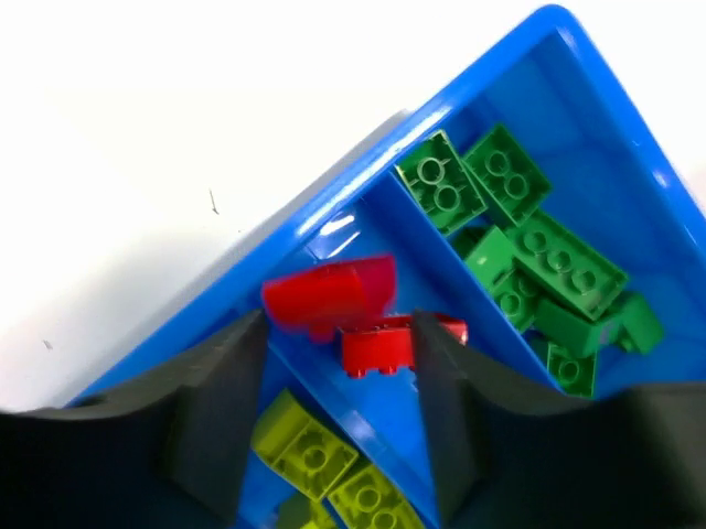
In three-dimensional space, how far apart are the blue tray near 543,83 and the top green brick near 513,184 (centimetres)?
=> 5.5
which one is more distant the top green brick near 513,184 or the blue tray near 543,83
=> top green brick
how wide would u say the top green brick near 513,184 is
Report lengths in centimetres.
=> 4.6
